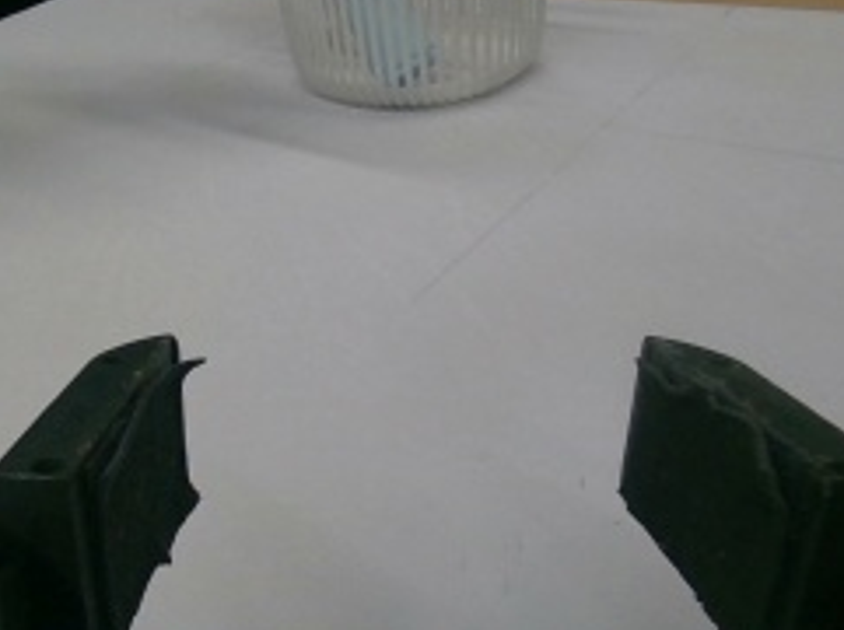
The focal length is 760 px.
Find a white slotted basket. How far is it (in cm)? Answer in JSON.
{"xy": [411, 22], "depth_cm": 31.8}
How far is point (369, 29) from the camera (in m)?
0.322
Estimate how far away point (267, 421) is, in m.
0.206
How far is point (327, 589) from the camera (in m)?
0.164
